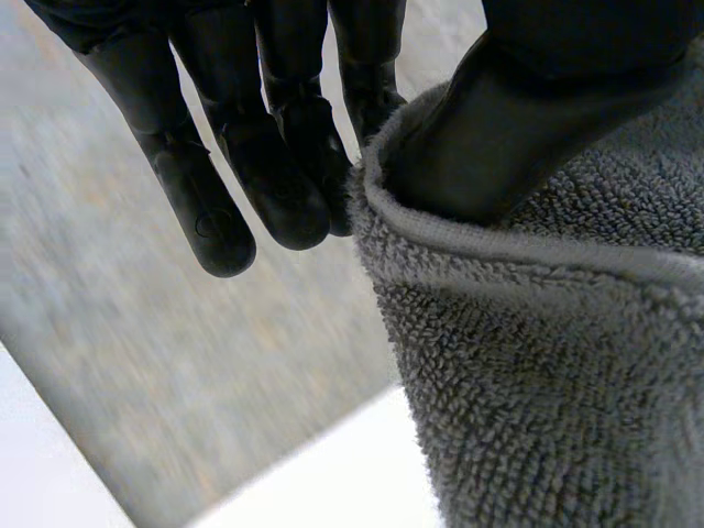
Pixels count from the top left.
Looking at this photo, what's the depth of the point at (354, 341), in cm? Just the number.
56.9

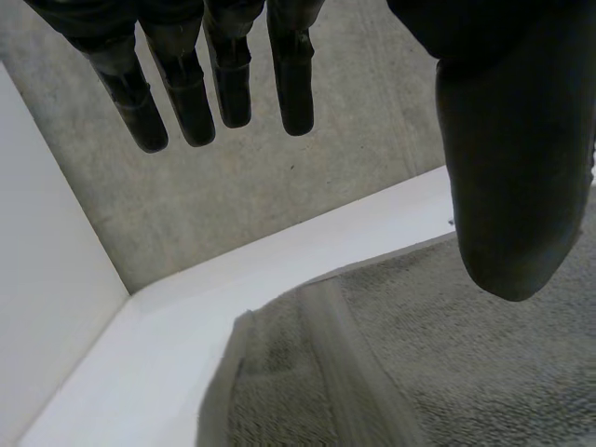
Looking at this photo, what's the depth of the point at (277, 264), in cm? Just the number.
53.2

